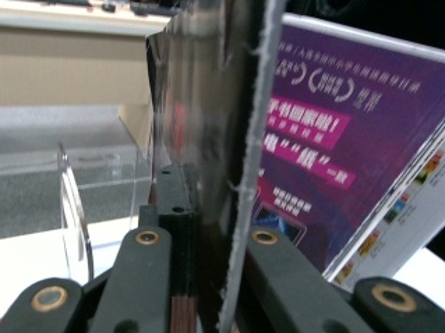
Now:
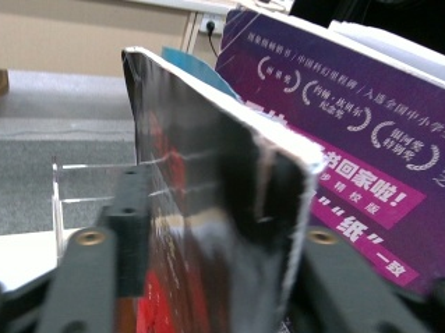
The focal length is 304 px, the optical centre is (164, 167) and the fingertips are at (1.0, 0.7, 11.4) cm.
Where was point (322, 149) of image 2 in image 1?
[277, 102]
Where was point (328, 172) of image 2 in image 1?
[284, 119]
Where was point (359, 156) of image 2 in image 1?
[303, 100]
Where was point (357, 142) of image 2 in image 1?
[300, 92]
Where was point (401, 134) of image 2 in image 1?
[327, 76]
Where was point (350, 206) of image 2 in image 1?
[303, 142]
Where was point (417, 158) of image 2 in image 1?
[340, 91]
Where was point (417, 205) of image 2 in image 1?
[347, 126]
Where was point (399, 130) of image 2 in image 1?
[326, 73]
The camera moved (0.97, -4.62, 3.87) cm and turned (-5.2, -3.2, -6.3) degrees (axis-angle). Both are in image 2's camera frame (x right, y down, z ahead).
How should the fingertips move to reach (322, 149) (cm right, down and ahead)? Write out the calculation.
In image 1: (277, 102)
Lens distortion: small
Corrected for the turn = (277, 102) rotated by (5.2, 3.2, 6.3) degrees = (308, 85)
Shift in y = 85 − 149 = -64 px
Pixels from centre = 85 − 167 = -82 px
Depth = (focal length × move down − pixels from centre × move ahead) / shift = (304 × (-4.62) − (-82) × 3.87) / (-64) = (-1404.48 − (-317.34)) / (-64) = -1087.14 / (-64) = 17.0 cm
Right of the camera = (x − centre x) × depth / focal length = (322 − 164) × 17.0 / 304 = 8.8 cm
Down from the camera = (y − centre y) × depth / focal length = (149 − 167) × 17.0 / 304 = -1.0 cm
Offset = (right, down, depth) − fingertips = (8.8, -1.0, 17.0) − (1.0, 0.7, 11.4) = (7.8, -1.7, 5.6) cm
Between the fingers? no
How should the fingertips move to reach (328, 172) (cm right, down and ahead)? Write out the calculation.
In image 1: (284, 119)
Lens distortion: small
Corrected for the turn = (284, 119) rotated by (5.2, 3.2, 6.3) degrees = (313, 104)
Shift in y = 104 − 172 = -68 px
Pixels from centre = 104 − 167 = -63 px
Depth = (focal length × move down − pixels from centre × move ahead) / shift = (304 × (-4.62) − (-63) × 3.87) / (-68) = (-1404.48 − (-243.81)) / (-68) = -1160.67 / (-68) = 17.1 cm
Right of the camera = (x − centre x) × depth / focal length = (328 − 164) × 17.1 / 304 = 9.2 cm
Down from the camera = (y − centre y) × depth / focal length = (172 − 167) × 17.1 / 304 = 0.3 cm
Offset = (right, down, depth) − fingertips = (9.2, 0.3, 17.1) − (1.0, 0.7, 11.4) = (8.2, -0.4, 5.7) cm
Between the fingers? no
